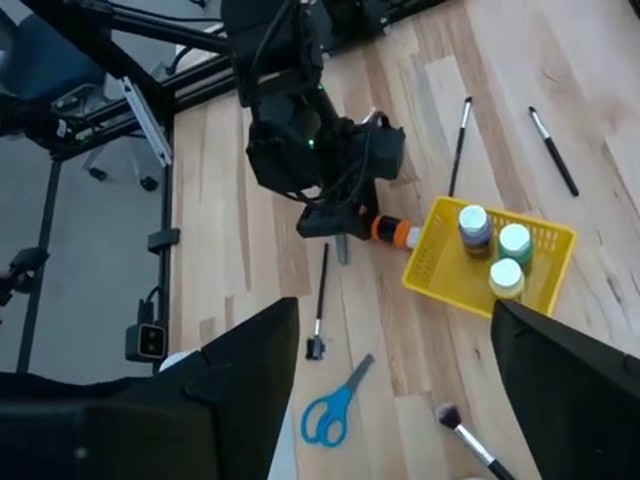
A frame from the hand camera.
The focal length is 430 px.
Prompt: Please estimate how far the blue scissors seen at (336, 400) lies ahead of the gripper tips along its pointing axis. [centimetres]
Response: The approach depth from the fingertips to the blue scissors seen at (336, 400) is about 31.2cm.

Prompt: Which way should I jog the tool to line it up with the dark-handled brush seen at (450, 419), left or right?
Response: To line up with the dark-handled brush seen at (450, 419), the gripper must shift right.

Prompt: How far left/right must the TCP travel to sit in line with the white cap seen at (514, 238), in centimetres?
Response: The side-to-side move that centers the gripper on the white cap seen at (514, 238) is 13.6cm to the right.

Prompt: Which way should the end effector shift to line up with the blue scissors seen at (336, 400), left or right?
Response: With the gripper as reference, the blue scissors seen at (336, 400) sits to the left.

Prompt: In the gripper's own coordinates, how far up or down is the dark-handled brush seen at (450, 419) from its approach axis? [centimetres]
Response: The up/down move of the end effector in its own frame that lines it up with the dark-handled brush seen at (450, 419) is 28.0cm down.

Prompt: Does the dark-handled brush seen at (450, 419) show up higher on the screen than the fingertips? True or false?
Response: False.

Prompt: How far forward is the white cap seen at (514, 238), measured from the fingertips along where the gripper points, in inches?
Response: Looking down the gripper's axis, the fingertips are behind the white cap seen at (514, 238) by 11.2in.

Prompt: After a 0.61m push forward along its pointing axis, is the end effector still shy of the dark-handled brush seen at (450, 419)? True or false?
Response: False

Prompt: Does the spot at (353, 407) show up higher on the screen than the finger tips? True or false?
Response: False.

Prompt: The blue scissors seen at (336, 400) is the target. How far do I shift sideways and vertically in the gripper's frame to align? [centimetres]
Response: Aligning the claw with the blue scissors seen at (336, 400) in the tool frame takes 3.4cm to the left and 29.6cm down.

